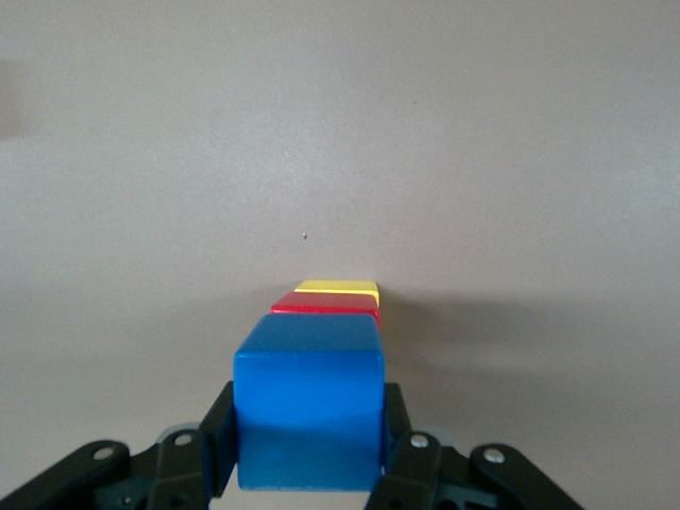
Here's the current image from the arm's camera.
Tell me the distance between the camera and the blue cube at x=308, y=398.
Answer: The camera is 13.1 cm from the blue cube at x=308, y=398.
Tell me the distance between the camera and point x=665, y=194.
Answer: The camera is 26.7 cm from point x=665, y=194.
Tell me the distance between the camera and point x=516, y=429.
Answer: The camera is 28.1 cm from point x=516, y=429.
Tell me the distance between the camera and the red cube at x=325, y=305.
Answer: The camera is 19.9 cm from the red cube at x=325, y=305.
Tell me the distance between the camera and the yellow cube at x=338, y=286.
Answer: The camera is 25.9 cm from the yellow cube at x=338, y=286.
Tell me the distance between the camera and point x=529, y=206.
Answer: The camera is 27.1 cm from point x=529, y=206.
